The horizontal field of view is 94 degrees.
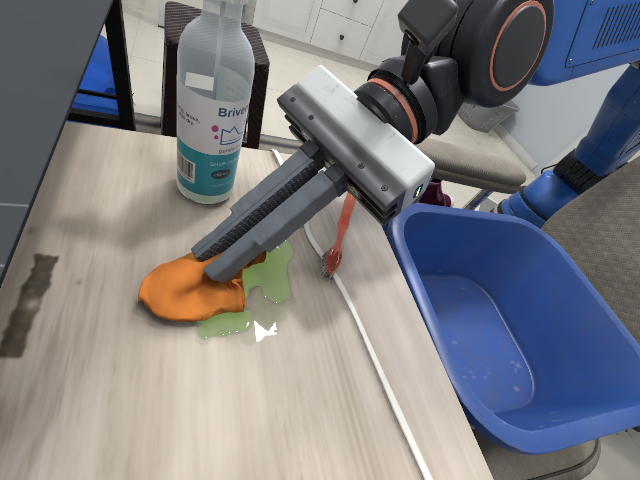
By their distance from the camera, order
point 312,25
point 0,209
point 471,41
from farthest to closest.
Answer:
point 312,25 → point 471,41 → point 0,209

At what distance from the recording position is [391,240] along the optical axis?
394 millimetres

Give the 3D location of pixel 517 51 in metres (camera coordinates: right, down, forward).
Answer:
(0.144, -0.137, 0.219)

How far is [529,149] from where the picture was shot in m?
2.485

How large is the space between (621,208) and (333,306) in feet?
1.965

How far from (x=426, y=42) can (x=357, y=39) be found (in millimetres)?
2567

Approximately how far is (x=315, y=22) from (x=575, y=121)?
6.616 ft

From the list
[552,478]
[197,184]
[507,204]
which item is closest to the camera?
[197,184]

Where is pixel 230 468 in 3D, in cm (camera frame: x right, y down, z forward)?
(-5.5, 14.0, 18.5)

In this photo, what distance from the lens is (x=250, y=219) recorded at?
0.241 m

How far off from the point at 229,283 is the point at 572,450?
1.954 ft

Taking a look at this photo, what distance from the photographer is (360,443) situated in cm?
21.9

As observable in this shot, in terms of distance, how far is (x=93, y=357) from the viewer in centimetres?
19.4

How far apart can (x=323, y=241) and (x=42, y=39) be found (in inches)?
9.83

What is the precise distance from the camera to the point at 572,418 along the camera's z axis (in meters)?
0.327

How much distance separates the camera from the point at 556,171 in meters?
0.966

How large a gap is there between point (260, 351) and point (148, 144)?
250mm

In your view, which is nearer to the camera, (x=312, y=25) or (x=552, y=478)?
(x=552, y=478)

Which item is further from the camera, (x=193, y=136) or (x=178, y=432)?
(x=193, y=136)

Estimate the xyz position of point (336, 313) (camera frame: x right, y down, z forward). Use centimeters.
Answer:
(1.5, 6.8, 27.8)

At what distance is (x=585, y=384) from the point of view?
44.7cm

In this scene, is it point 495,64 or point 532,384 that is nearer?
point 495,64

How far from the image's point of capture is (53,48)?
6.24 inches
